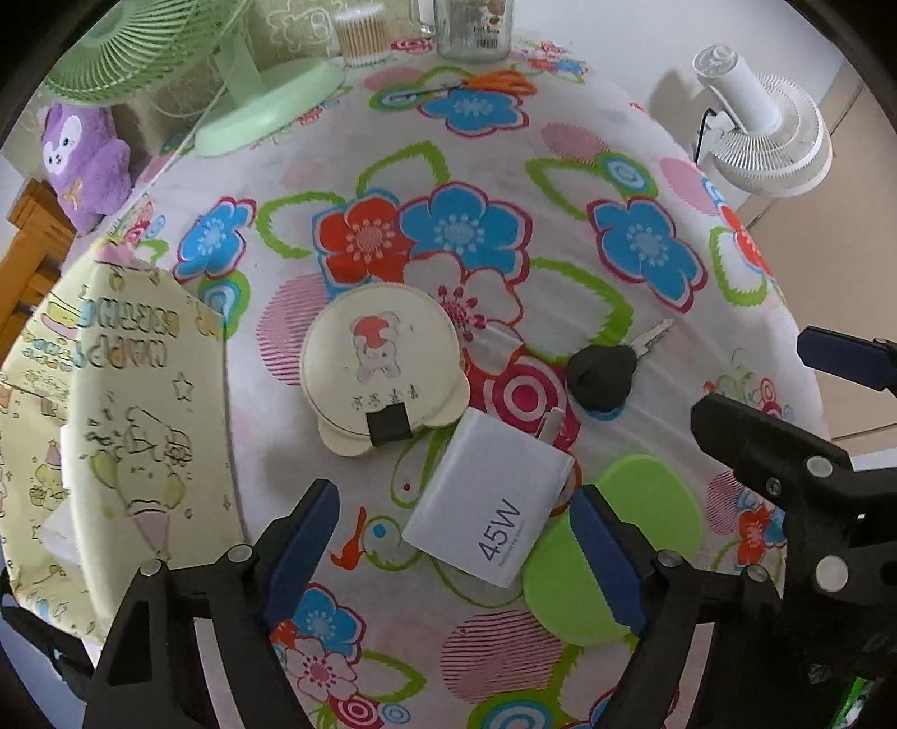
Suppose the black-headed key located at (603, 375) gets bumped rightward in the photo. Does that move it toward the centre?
no

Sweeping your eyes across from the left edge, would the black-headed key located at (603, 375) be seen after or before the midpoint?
after

